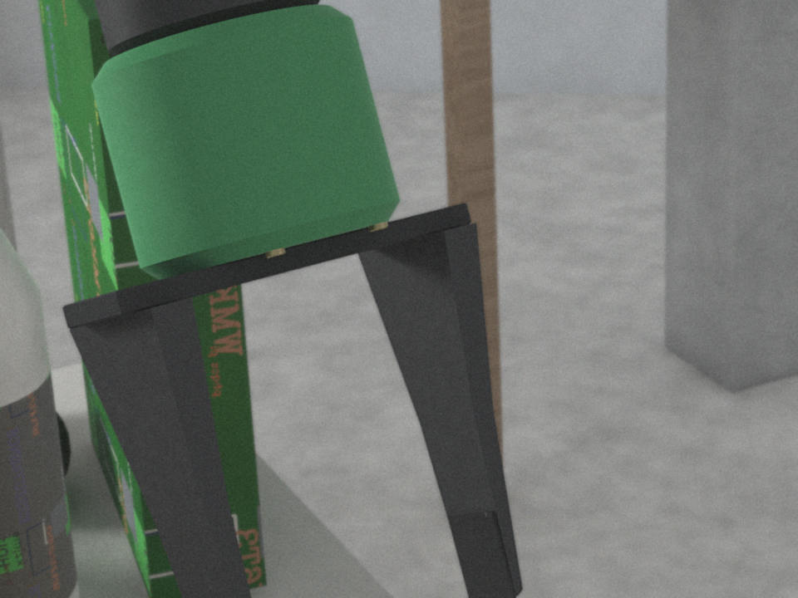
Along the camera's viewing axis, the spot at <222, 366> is 100 cm out.
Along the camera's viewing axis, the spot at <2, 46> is 406 cm out.
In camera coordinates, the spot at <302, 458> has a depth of 270 cm.
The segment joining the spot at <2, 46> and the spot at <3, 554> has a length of 323 cm.
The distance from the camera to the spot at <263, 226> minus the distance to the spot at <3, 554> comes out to -43 cm.
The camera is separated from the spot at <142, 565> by 105 cm.
